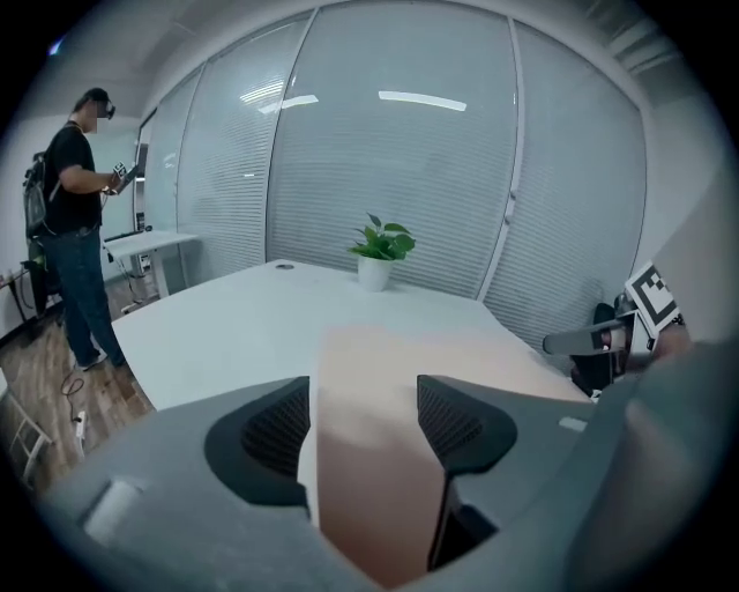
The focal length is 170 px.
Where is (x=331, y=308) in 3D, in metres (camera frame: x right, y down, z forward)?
(-0.085, 0.036, 0.387)

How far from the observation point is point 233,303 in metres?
0.329

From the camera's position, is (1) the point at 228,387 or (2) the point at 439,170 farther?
(2) the point at 439,170

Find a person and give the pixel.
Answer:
[75,232]

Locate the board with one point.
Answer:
(381, 371)

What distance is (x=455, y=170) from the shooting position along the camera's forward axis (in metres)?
0.561

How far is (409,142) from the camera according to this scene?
0.555 m

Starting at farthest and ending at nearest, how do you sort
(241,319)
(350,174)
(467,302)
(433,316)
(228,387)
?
1. (350,174)
2. (467,302)
3. (433,316)
4. (241,319)
5. (228,387)

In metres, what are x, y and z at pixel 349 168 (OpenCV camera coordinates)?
(-0.085, -0.518, 0.636)

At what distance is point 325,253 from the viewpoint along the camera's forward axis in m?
0.795

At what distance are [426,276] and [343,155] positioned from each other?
2.080 feet

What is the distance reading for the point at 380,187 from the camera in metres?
0.645

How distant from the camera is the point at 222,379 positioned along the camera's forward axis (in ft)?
0.559

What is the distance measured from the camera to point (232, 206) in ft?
2.621

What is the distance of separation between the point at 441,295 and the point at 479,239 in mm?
323

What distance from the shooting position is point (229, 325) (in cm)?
26.5

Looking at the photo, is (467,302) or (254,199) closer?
(467,302)

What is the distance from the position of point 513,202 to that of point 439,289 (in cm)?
48.8

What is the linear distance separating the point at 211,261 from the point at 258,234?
1.820ft
